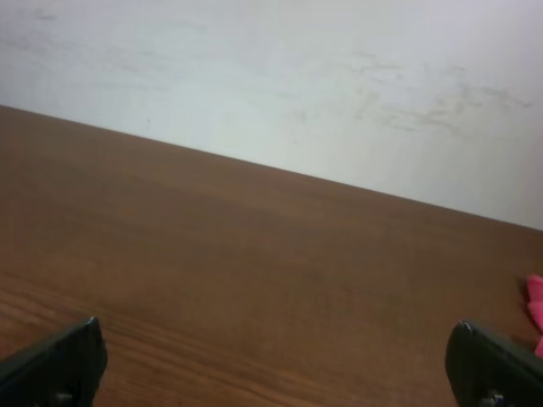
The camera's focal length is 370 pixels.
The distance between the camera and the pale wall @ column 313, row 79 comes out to 22 inches.
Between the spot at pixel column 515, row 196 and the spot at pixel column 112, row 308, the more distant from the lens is the spot at pixel column 515, row 196.
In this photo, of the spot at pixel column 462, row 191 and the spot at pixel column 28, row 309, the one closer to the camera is the spot at pixel column 28, row 309.
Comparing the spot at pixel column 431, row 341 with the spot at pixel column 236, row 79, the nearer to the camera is the spot at pixel column 431, row 341.
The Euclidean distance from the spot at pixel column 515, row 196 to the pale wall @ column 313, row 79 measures 15 inches.
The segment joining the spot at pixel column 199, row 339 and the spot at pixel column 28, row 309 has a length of 6 inches.
